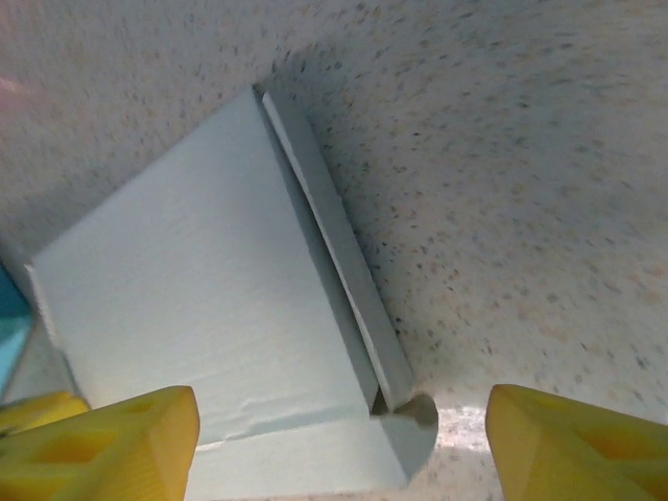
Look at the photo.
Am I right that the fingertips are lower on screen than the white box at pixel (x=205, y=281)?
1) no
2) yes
2
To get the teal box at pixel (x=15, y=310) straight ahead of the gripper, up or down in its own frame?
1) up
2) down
2
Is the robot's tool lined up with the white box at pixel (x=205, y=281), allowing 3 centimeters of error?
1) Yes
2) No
2
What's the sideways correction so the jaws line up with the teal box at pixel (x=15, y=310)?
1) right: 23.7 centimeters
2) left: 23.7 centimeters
2
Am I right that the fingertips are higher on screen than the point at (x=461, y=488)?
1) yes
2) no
1
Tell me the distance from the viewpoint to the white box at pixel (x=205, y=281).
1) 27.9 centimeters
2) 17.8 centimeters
2
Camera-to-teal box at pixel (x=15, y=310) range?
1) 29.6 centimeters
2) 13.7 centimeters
1
